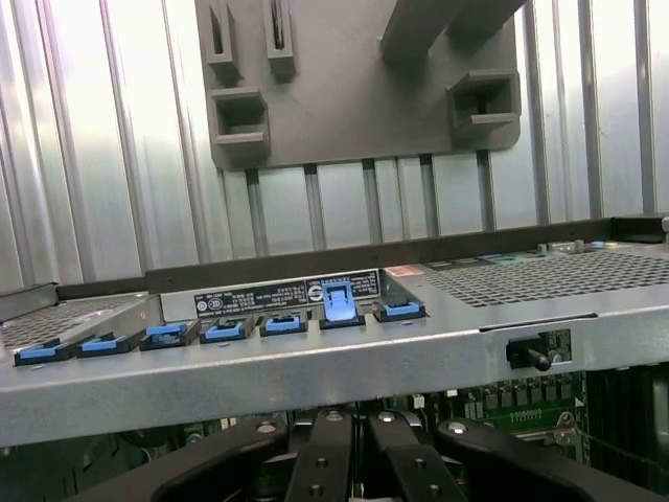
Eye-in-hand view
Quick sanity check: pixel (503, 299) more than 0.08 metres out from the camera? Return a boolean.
True
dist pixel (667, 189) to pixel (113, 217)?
0.387 metres.
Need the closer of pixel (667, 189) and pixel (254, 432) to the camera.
Pixel (254, 432).
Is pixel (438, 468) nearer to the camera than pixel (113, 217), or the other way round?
Pixel (438, 468).
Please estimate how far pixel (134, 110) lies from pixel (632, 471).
0.421 metres.
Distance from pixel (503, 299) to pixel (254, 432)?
0.101 metres.
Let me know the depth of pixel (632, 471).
0.285 metres.
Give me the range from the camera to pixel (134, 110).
0.269 metres.
